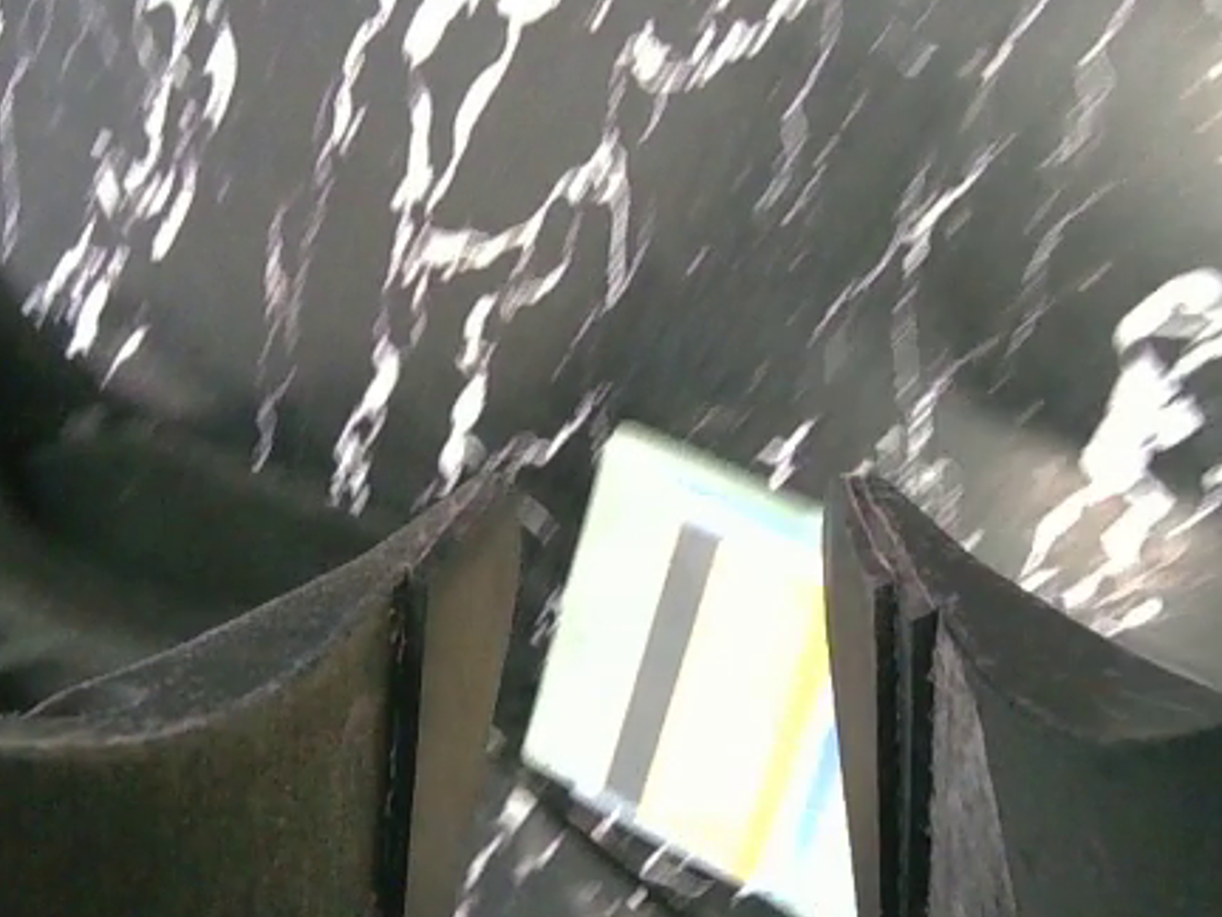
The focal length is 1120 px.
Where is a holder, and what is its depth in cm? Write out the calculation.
Position in the image: (688, 655)
Endpoints: (687, 855), (787, 495)
Size in pixels = sqrt((787 - 687)^2 + (855 - 495)^2) = 374 px
Physical size: about 10.2 cm
Depth = focal length * physical size / size in pixels = 1120 * 10.2 / 374 = 30.5 cm
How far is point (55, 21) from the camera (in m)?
0.392
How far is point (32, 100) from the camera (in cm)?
40.2
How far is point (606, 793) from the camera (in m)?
0.305
